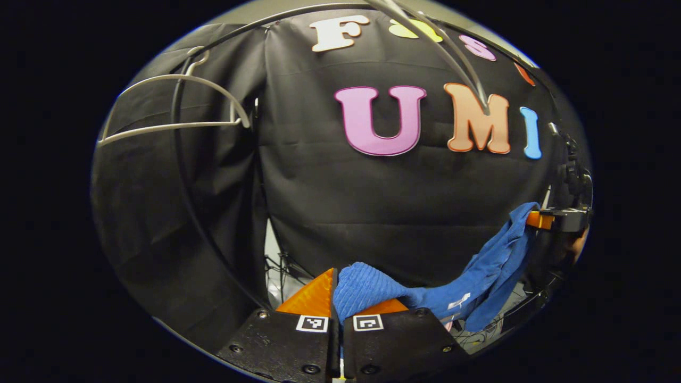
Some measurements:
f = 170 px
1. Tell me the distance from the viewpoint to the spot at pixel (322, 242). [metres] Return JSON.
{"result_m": 0.752}
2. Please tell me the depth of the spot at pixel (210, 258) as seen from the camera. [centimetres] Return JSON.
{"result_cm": 40.1}
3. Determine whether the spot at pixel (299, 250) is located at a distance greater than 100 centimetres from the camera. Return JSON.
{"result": false}
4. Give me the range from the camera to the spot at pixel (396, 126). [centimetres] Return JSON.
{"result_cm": 52.3}
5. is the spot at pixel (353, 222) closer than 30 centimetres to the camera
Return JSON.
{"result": false}
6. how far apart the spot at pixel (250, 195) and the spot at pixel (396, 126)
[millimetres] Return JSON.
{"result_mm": 621}
